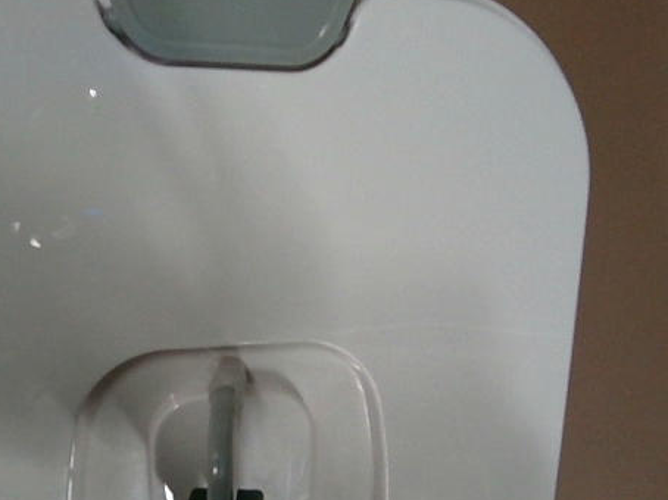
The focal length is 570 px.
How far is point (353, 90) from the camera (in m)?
0.196
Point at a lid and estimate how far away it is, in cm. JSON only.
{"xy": [374, 233], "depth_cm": 21.6}
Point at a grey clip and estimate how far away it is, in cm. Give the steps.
Position in the image: (228, 11)
Opposite edges: (103, 19), (349, 19)
Size in the image = 349 - 103 = 246 px
Real size: about 7.8 cm
Depth = focal length * real size / size in the image = 570 * 7.8 / 246 = 18.1 cm
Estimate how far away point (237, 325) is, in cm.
21.6
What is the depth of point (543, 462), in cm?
24.5
